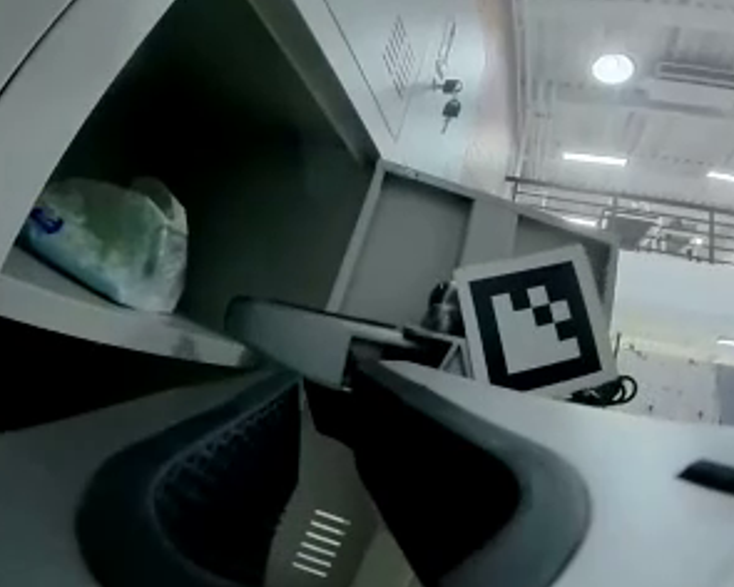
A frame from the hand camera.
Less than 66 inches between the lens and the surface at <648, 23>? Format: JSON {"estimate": false}
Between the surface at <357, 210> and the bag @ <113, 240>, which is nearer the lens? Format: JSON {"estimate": "bag @ <113, 240>"}
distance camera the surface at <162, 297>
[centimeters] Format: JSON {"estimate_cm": 27.0}
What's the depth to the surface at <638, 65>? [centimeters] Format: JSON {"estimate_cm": 361.2}
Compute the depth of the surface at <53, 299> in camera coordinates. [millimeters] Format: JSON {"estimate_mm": 163}
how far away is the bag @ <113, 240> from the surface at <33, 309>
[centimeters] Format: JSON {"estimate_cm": 11.8}
